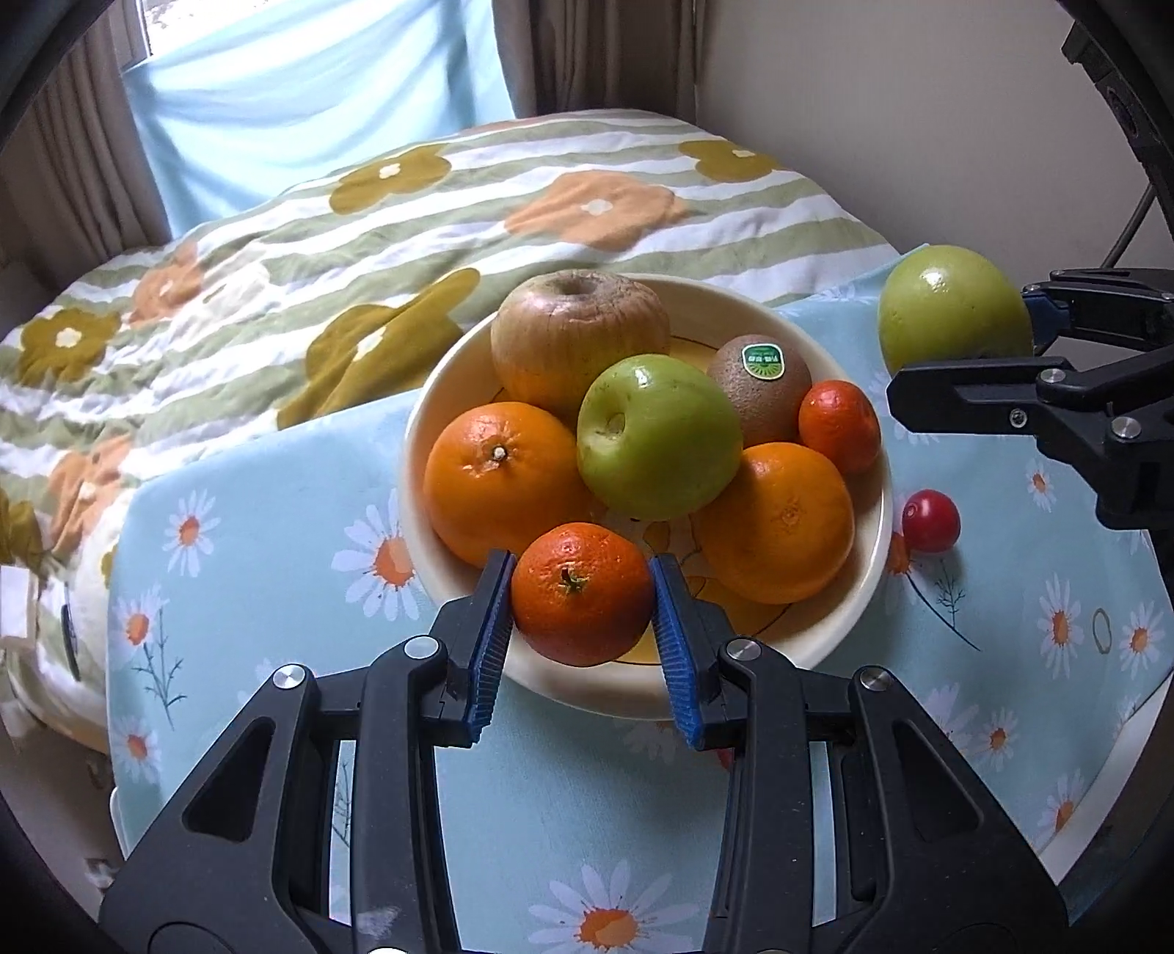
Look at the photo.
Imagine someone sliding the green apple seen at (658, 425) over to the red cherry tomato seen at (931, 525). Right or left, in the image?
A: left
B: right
B

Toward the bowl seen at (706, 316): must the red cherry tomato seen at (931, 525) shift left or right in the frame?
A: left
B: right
A

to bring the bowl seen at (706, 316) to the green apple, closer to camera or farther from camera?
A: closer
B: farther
A

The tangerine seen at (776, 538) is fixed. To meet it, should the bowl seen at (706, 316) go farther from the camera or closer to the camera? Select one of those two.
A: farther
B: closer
B

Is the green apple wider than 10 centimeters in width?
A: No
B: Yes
A

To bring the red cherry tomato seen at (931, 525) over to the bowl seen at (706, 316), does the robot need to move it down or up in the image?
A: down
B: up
B

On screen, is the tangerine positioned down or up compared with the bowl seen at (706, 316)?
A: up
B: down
B

